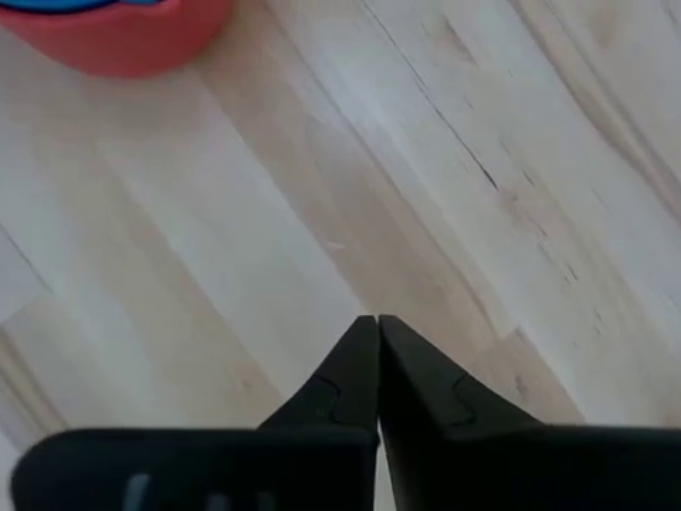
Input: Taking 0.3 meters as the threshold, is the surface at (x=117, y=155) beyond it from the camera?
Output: No
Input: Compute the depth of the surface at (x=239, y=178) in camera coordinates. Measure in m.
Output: The depth is 0.167 meters.
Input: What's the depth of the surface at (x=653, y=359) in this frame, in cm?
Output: About 18.1 centimeters from the camera.
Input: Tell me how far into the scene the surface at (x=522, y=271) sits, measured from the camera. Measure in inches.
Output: Roughly 6.9 inches from the viewpoint.
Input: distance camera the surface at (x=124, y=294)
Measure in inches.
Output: About 6.5 inches.
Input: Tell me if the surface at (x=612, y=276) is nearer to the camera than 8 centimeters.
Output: No
